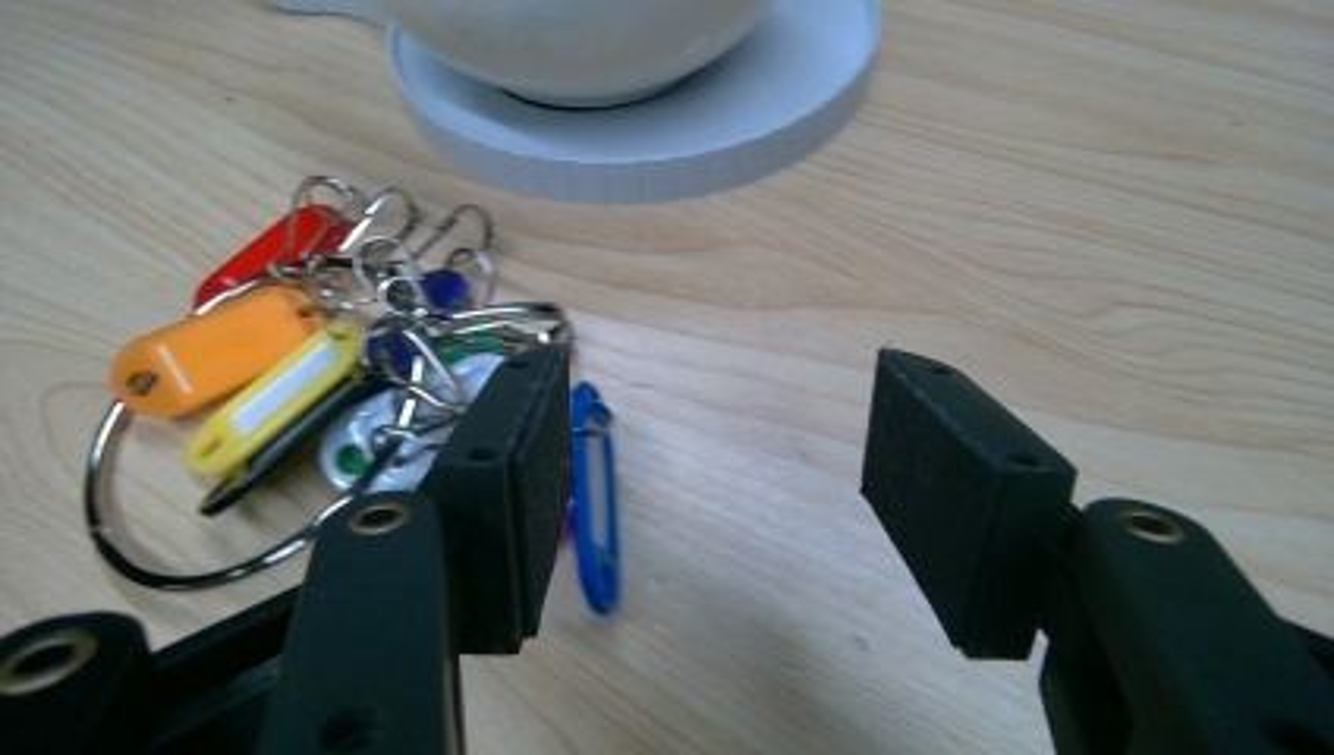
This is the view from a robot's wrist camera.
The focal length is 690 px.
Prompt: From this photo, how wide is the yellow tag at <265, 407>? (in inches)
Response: 0.5

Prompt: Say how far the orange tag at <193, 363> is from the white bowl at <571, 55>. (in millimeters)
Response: 116

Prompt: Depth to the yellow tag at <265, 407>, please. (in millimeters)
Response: 150

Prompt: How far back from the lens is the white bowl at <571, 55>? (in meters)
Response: 0.169

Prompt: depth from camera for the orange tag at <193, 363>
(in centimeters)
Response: 15.8

